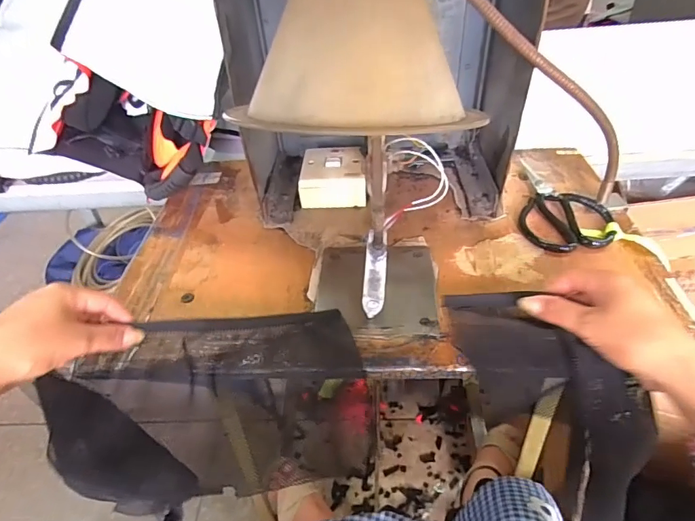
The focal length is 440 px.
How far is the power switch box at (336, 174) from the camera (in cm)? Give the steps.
Edges: (298, 181), (366, 181)
True size ~ 9.2 cm
Size in pixels = 366 - 298 = 68 px
Depth = focal length * true size / size in pixels = 440 * 9.2 / 68 = 59.5 cm
